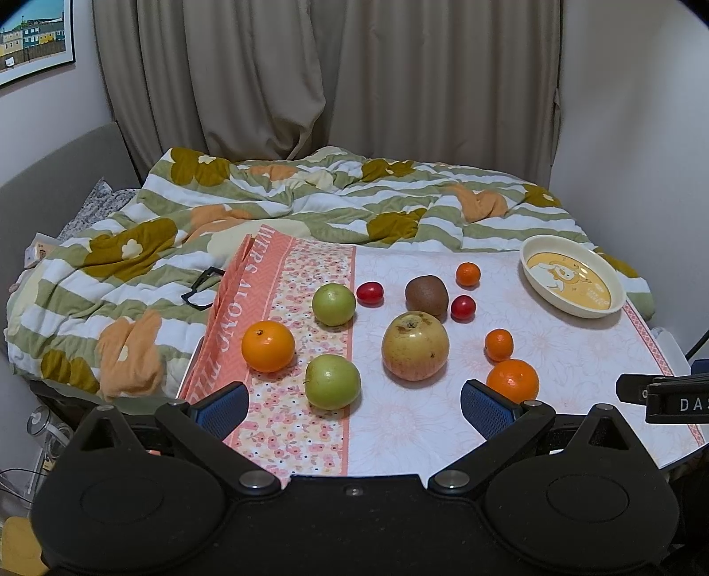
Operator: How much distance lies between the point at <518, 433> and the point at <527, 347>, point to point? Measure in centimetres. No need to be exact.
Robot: 35 centimetres
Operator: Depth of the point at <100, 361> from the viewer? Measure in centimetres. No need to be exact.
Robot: 62 centimetres
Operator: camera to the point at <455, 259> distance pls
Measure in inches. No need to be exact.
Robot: 20 inches
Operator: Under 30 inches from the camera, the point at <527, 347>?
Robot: yes
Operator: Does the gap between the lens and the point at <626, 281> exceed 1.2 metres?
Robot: no
